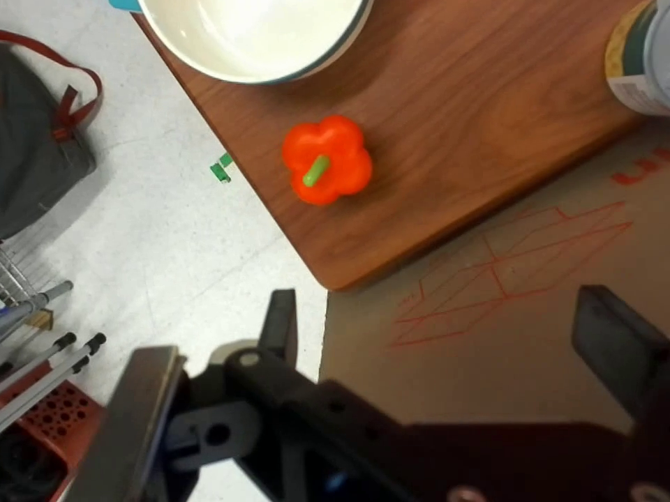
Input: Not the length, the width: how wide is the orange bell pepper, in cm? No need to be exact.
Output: 4 cm
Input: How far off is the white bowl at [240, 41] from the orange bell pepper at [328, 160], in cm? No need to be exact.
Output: 10 cm
